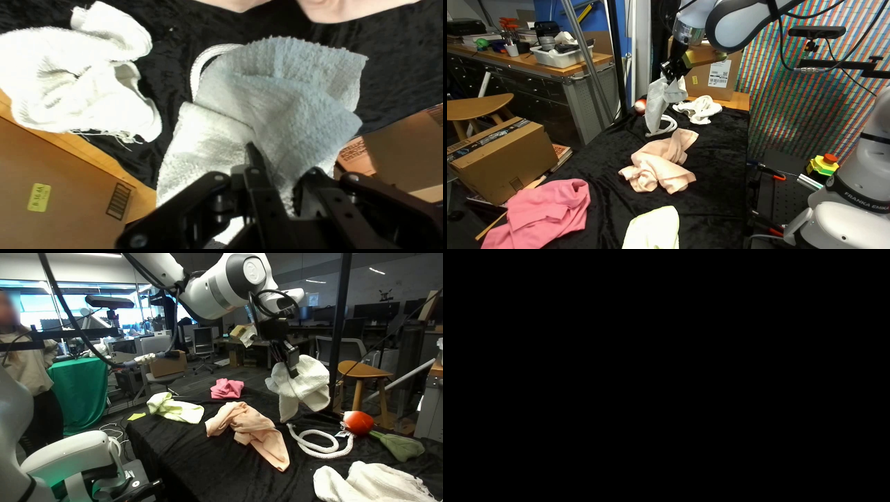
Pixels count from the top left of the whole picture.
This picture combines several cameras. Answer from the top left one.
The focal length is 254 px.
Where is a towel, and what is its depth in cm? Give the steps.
Position in the image: (294, 100)
Edges: (178, 118), (355, 132)
Apparent size = √((355 - 178)² + (132 - 118)²) = 178 px
Real size ≈ 11.2 cm
Distance from the camera = focal length · real size / apparent size = 254 · 11.2 / 178 = 16.0 cm
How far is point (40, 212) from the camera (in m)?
0.426
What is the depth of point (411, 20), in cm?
32.6
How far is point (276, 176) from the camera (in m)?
0.137
